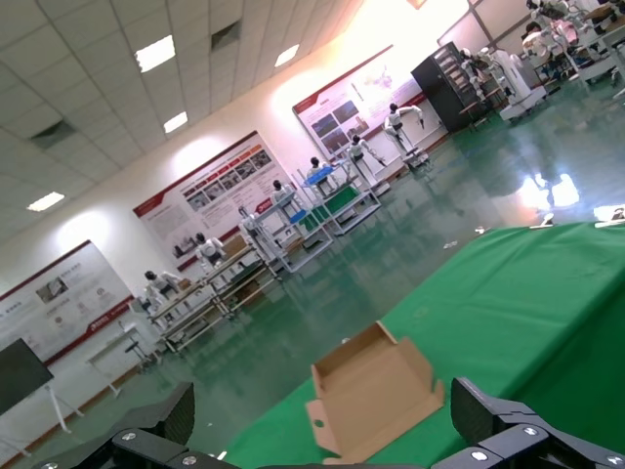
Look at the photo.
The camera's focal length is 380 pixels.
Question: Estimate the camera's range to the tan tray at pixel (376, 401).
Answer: 0.86 metres.

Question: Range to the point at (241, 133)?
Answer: 8.56 metres.

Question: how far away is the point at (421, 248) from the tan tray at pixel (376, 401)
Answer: 3.74 metres.

